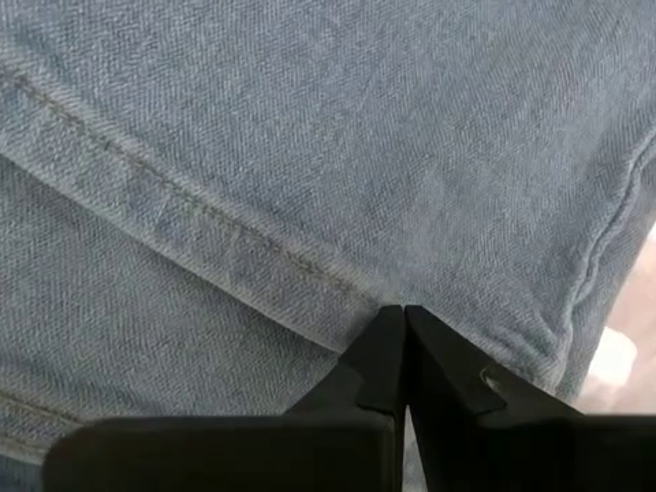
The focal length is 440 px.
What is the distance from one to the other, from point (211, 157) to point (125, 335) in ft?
0.134

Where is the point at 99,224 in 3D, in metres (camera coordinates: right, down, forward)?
(-0.045, -0.004, 0.090)

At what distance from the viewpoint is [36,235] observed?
0.287ft

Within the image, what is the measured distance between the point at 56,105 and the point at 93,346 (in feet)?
0.154

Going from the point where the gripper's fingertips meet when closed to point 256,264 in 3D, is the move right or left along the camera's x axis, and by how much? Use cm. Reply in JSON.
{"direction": "left", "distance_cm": 3.4}

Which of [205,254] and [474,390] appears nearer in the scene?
[474,390]

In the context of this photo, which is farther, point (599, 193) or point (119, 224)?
point (599, 193)

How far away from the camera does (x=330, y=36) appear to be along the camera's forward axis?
9.7cm

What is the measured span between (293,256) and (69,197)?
0.147 ft

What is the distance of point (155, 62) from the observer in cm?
8.8

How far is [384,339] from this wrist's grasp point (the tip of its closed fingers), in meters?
0.026

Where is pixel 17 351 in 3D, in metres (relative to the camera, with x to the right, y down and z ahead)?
(-0.060, 0.020, 0.089)

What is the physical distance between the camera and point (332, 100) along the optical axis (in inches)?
3.90

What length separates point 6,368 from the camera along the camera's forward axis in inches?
3.50

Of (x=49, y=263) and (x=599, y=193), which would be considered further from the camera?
(x=599, y=193)

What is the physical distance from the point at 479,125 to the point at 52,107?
9.3cm

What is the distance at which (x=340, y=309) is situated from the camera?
104 mm

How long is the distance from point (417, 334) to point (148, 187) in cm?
6.0

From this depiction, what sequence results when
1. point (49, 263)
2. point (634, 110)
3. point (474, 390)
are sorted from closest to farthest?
point (474, 390)
point (49, 263)
point (634, 110)

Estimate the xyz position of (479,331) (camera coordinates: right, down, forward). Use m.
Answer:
(0.042, 0.024, 0.120)

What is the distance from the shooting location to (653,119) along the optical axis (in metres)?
0.127

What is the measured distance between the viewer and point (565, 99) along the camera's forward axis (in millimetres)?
117

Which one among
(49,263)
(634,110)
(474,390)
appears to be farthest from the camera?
(634,110)

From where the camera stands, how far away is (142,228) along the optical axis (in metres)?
0.090

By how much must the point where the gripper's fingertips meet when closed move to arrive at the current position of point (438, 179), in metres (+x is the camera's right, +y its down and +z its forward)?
(0.009, -0.037, 0.001)

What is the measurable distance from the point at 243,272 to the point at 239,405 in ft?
0.104
